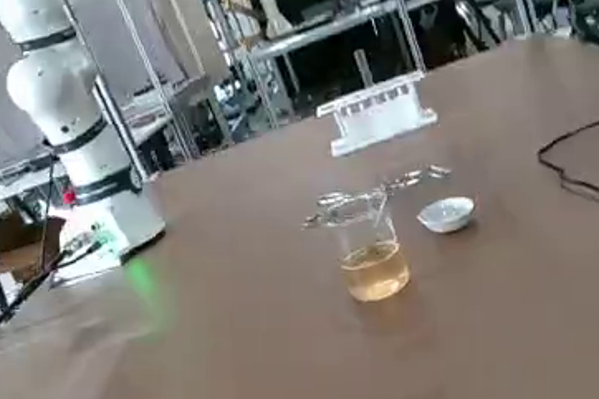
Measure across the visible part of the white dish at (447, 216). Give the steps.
Physical size ~ 6.6 cm
Opposite edges: (419, 215), (472, 215)
Size in the image = 472 - 419 = 53 px
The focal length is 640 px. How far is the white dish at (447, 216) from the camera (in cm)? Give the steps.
Distance from the camera = focal length * physical size / size in the image = 640 * 6.6 / 53 = 79.7 cm
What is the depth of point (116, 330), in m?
0.890
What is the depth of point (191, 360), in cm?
72.3
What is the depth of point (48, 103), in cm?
108.6
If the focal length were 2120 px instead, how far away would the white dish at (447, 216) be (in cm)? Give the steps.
Distance from the camera = focal length * physical size / size in the image = 2120 * 6.6 / 53 = 264.0 cm
